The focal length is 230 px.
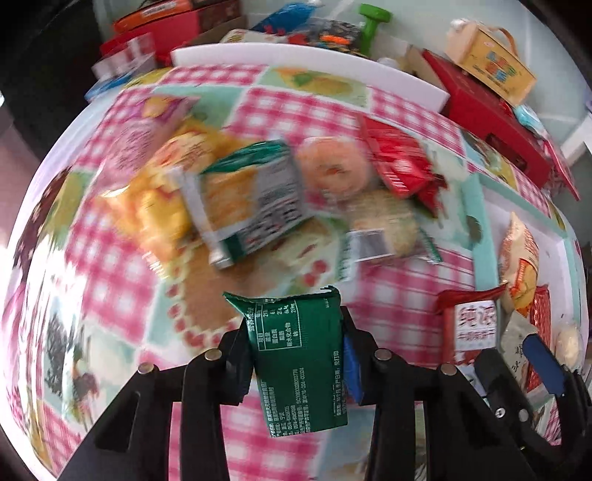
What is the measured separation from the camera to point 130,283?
0.13m

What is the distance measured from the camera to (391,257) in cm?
13.0

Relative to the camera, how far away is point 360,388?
65 mm

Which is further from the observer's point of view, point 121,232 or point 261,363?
point 121,232

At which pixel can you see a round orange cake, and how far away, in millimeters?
(333,170), 140 millimeters

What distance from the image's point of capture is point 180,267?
13.3cm

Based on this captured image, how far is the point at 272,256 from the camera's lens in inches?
5.58

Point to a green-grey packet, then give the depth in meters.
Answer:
(252, 207), 0.111 meters

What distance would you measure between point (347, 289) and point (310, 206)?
62mm

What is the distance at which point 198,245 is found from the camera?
13.9cm

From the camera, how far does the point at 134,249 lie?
0.13 meters

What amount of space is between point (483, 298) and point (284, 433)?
14.2 centimetres

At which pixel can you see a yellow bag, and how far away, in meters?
(163, 207), 0.102 meters

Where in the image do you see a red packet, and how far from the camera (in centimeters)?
(403, 167), 12.4 centimeters

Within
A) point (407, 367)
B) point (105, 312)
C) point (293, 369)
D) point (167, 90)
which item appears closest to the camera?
point (407, 367)

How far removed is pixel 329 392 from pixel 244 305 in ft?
0.18

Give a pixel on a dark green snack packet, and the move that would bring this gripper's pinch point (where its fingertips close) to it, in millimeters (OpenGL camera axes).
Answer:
(300, 355), offset (2, -9, 40)

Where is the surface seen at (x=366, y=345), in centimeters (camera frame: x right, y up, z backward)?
(2.9, -3.6, -8.3)

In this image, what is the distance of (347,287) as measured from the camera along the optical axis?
13.9 centimetres

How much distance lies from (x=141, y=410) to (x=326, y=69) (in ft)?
1.13

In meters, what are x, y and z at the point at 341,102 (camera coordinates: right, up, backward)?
(0.046, 0.152, -0.188)

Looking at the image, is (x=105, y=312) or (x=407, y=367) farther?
(x=105, y=312)
